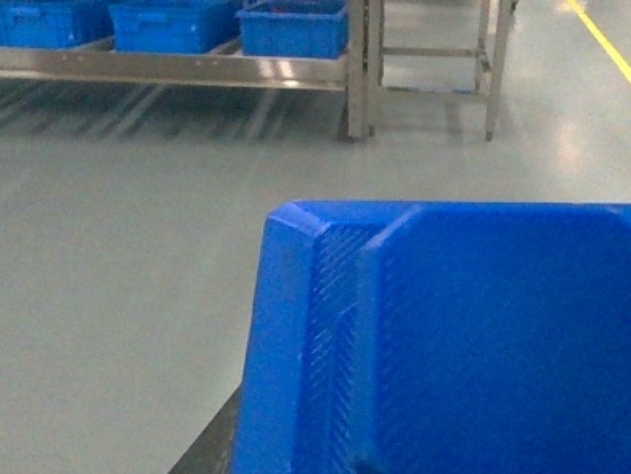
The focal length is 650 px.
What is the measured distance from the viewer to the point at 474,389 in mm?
61

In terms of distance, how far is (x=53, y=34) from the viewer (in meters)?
2.393

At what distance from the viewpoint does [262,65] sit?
2228mm

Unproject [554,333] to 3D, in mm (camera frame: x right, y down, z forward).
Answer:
(23, 10, 62)

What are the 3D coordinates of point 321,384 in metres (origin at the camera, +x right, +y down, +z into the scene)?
(0.001, 0.014, 0.064)

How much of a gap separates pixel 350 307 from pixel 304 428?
0.012m

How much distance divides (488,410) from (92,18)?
2.631 meters

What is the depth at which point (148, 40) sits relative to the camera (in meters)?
2.315

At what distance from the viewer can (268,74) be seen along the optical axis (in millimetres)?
2241

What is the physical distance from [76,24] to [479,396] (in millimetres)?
2566

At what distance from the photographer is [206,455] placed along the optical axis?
0.073 metres

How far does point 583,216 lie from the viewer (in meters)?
0.065

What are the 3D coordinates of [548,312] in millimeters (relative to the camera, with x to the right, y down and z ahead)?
(23, 8, 62)

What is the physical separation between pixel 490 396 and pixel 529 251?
15 millimetres

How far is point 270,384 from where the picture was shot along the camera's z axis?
0.066m

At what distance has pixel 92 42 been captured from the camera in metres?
2.449
